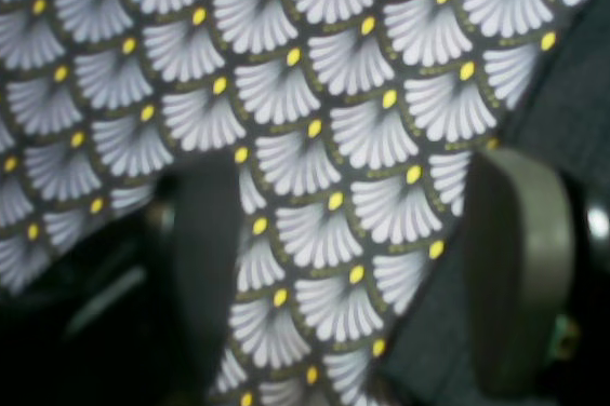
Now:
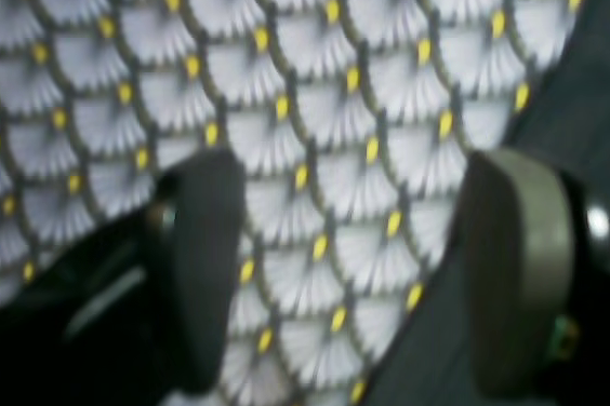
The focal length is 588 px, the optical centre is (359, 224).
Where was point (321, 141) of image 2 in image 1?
[335, 93]
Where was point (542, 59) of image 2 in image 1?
[569, 1]
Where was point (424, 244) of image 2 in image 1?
[444, 197]
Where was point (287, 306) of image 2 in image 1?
[302, 263]
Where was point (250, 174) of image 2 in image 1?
[260, 126]
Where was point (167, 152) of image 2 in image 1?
[172, 107]
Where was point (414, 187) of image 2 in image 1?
[434, 137]
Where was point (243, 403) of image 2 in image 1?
[259, 362]
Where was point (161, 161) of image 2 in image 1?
[167, 115]
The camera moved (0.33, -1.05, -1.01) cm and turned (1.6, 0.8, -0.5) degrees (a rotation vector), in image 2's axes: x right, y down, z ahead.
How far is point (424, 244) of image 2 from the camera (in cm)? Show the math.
Same point in image 1: (444, 197)
Lens distortion: small
Without the rotation = (444, 197) rotated by (-1.6, -0.8, 0.5) degrees = (436, 214)
Disparity in y = 214 - 244 = -30 px
Pixels from centre = 214 - 224 = -10 px
Depth = (focal length * move down - pixels from centre * move ahead) / disparity = (588 * (-1.05) - (-10) * (-1.01)) / (-30) = (-617.4 - 10.1) / (-30) = -627.5 / (-30) = 20.9 cm
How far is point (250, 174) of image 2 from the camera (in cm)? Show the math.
Same point in image 1: (260, 126)
Lens distortion: small
Without the rotation = (260, 126) rotated by (-1.6, -0.8, 0.5) degrees = (253, 142)
Disparity in y = 142 - 174 = -32 px
Pixels from centre = 142 - 224 = -82 px
Depth = (focal length * move down - pixels from centre * move ahead) / disparity = (588 * (-1.05) - (-82) * (-1.01)) / (-32) = (-617.4 - 82.82) / (-32) = -700.22 / (-32) = 21.9 cm
